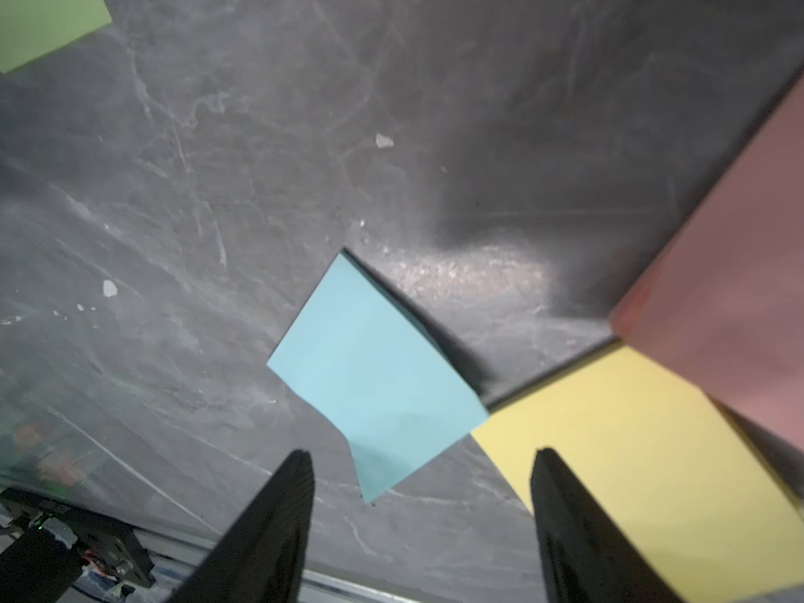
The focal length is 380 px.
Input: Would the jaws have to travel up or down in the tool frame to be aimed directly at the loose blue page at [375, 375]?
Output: It's down in the gripper's frame.
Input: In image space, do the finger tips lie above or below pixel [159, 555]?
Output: The finger tips appear above pixel [159, 555] in the image.
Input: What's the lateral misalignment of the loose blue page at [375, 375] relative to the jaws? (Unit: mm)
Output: Best guess: 16 mm left.
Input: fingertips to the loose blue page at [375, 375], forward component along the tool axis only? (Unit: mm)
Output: 56 mm along the approach axis.
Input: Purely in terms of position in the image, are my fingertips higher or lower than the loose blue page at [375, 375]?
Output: In the image, the fingertips appear lower than the loose blue page at [375, 375].
